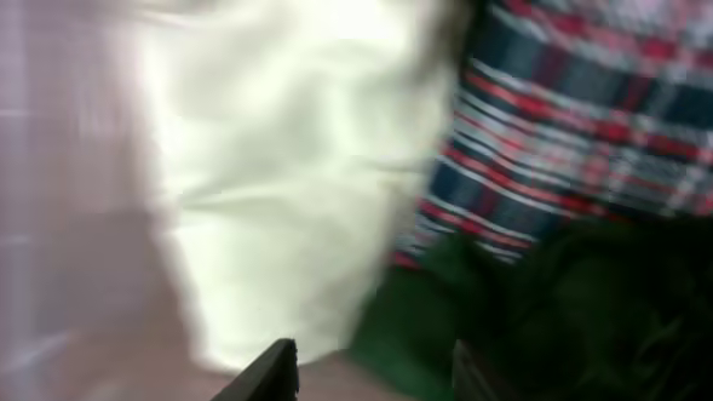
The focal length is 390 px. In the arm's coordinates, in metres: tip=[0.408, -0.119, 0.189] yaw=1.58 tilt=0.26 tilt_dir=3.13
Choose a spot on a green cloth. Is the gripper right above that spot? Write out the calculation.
Green cloth: at (614, 325)
Spot straight below the gripper: (375, 233)
Offset right in the picture ≈ 0.107 m
Offset up in the picture ≈ -0.028 m
Picture right, in the arm's axes = (cos(yaw), sin(yaw)) = (cos(1.58), sin(1.58)) = (-0.009, 1.000)
Picture up, in the arm's axes = (-sin(yaw), cos(yaw)) = (-1.000, -0.009)
Move = offset right × picture right + offset up × picture up = 0.107 × (-0.009, 1.000) + (-0.028) × (-1.000, -0.009) = (0.027, 0.107) m
New position = tip + move = (0.408, -0.119) + (0.027, 0.107) = (0.435, -0.012) m
Distance to move = √(0.027² + 0.107²) = 0.110 m
Lined up (within 0.02 m)? 0.110 ≥ 0.02, so no
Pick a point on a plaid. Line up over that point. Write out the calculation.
Plaid: at (609, 126)
Spot straight below the gripper: (375, 233)
Offset right in the picture ≈ 0.105 m
Offset up in the picture ≈ 0.059 m
Picture right, in the arm's axes = (cos(yaw), sin(yaw)) = (cos(1.58), sin(1.58)) = (-0.009, 1.000)
Picture up, in the arm's axes = (-sin(yaw), cos(yaw)) = (-1.000, -0.009)
Move = offset right × picture right + offset up × picture up = 0.105 × (-0.009, 1.000) + 0.059 × (-1.000, -0.009) = (-0.060, 0.104) m
New position = tip + move = (0.408, -0.119) + (-0.060, 0.104) = (0.348, -0.015) m
Distance to move = √((-0.060)² + 0.104²) = 0.120 m
Lined up already (within 0.02 m)? 0.120 ≥ 0.02, so no
